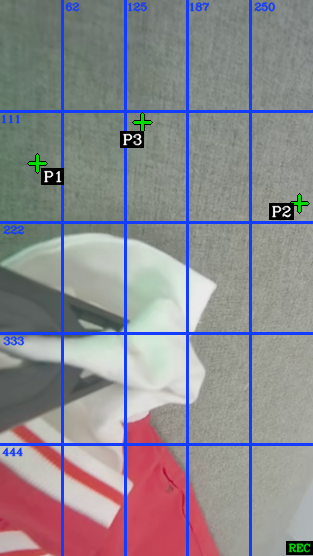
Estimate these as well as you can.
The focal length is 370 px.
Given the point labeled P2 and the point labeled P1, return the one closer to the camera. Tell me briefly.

the point labeled P1

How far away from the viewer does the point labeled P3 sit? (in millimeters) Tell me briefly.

Roughly 134 mm from the viewpoint.

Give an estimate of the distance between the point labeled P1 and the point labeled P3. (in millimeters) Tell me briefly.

Best guess: 38 mm.

